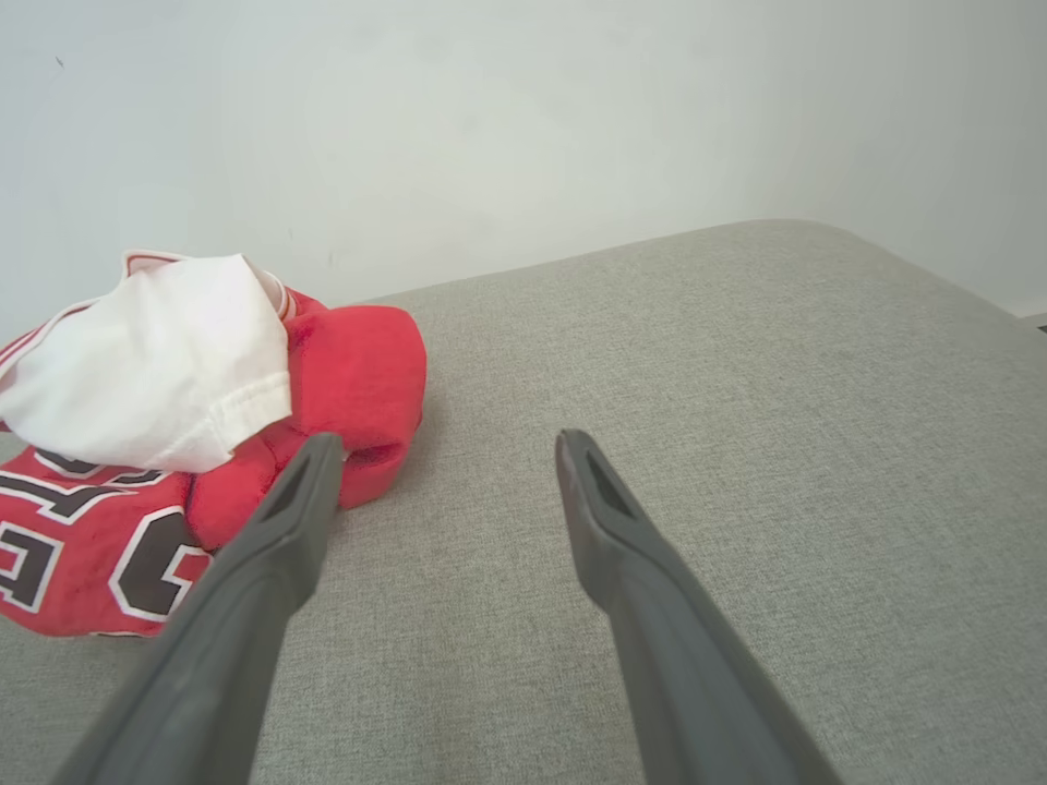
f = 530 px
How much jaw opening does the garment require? 12.0 centimetres
